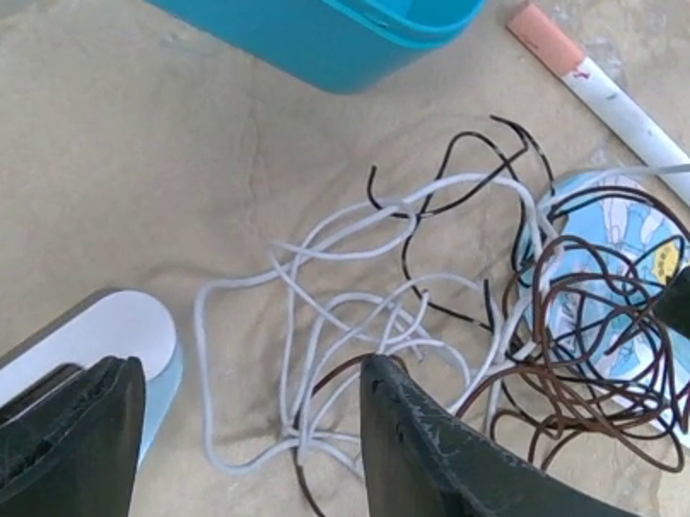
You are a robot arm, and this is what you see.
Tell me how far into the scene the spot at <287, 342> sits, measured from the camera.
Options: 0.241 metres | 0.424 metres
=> 0.241 metres
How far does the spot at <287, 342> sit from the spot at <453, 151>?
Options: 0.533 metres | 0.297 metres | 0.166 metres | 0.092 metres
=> 0.092 metres
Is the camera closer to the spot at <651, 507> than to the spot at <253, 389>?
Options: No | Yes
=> No
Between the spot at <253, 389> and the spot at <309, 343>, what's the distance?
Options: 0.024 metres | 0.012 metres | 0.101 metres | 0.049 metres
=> 0.024 metres
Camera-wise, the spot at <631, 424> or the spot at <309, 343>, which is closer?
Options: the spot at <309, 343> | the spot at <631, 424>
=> the spot at <309, 343>
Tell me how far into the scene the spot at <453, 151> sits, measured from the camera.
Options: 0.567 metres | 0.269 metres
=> 0.269 metres
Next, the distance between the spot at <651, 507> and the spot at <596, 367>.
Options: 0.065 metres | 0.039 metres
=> 0.065 metres
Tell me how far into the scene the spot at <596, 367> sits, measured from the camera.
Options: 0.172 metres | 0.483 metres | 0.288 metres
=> 0.288 metres
